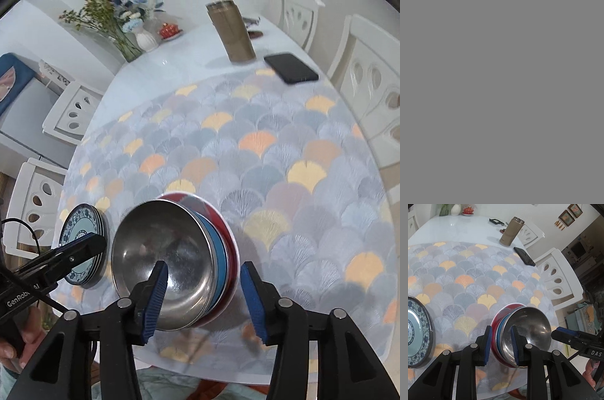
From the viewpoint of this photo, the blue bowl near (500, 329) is 0.14 meters away.
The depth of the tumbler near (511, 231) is 0.37 meters.
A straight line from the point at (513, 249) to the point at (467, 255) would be 0.30 meters long.
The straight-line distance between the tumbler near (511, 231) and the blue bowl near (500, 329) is 0.46 meters.
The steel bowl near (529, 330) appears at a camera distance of 0.17 meters.
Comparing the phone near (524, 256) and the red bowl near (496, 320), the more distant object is the phone.
